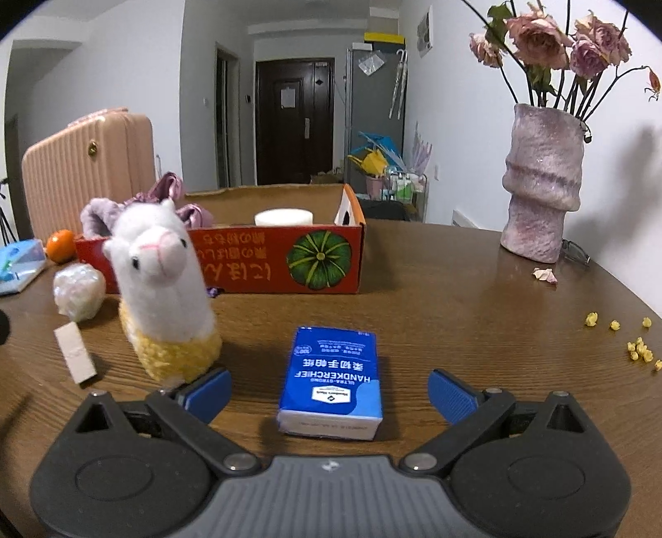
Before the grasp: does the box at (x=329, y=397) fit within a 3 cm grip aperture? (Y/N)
N
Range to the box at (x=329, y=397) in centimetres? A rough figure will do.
15 cm
